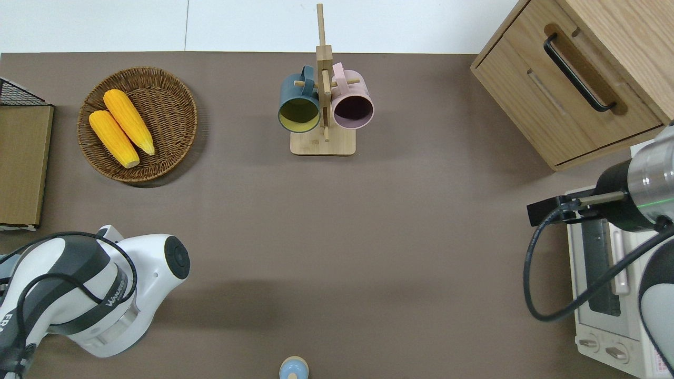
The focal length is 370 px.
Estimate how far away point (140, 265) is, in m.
0.524
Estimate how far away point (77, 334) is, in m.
0.450
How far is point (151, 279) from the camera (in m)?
0.514
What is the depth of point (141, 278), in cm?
51.8
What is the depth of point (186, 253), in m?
0.579
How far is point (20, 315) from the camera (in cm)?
37.7
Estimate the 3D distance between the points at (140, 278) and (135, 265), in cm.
2.1
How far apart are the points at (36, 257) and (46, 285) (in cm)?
4.3
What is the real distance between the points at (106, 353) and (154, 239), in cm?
15.9
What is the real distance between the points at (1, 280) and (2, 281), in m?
0.003
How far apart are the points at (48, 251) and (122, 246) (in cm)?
12.3
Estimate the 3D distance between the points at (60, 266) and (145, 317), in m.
0.135
